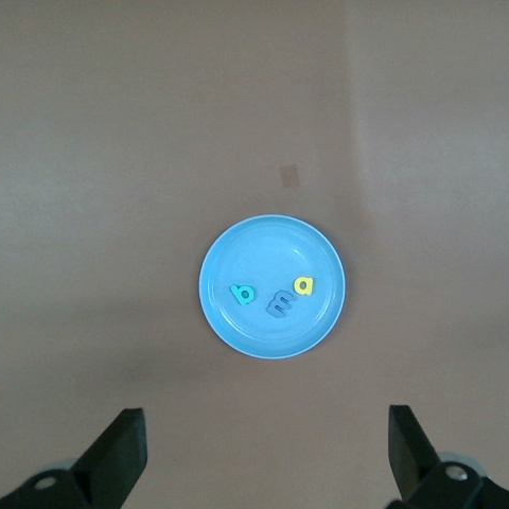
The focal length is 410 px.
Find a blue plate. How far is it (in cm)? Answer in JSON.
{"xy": [268, 313], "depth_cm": 58.0}
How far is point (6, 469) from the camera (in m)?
0.593
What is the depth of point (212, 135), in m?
0.564
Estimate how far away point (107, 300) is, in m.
0.578
